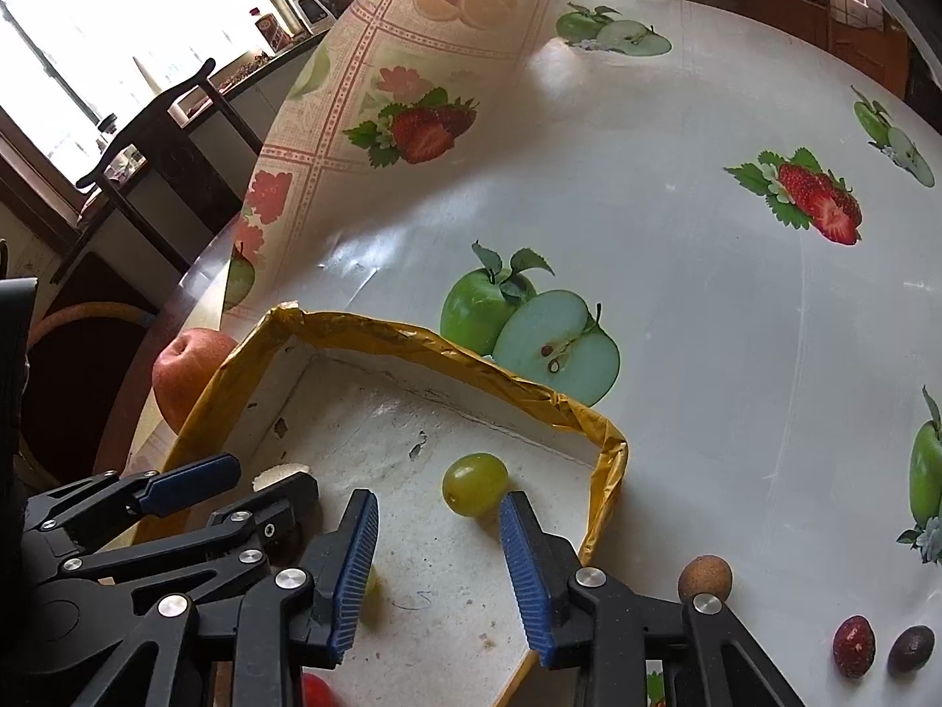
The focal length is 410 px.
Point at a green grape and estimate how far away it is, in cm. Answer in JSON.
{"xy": [475, 476], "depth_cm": 15.3}
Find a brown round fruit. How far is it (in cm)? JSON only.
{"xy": [705, 578], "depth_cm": 10.7}
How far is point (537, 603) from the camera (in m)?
0.077
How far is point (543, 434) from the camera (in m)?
0.158
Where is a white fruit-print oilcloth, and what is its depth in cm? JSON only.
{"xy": [687, 220], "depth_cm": 15.4}
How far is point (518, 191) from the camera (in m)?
0.200
